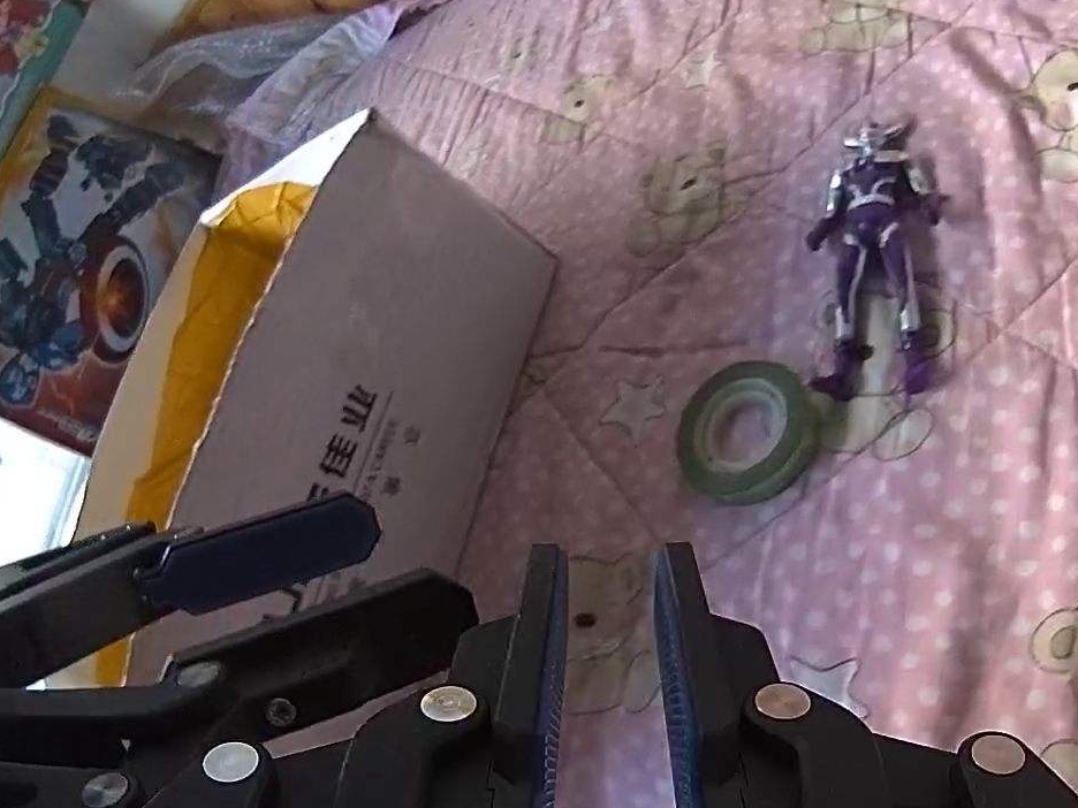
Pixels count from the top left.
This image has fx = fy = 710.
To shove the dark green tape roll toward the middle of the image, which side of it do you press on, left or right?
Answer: right
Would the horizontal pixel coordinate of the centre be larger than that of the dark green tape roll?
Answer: no
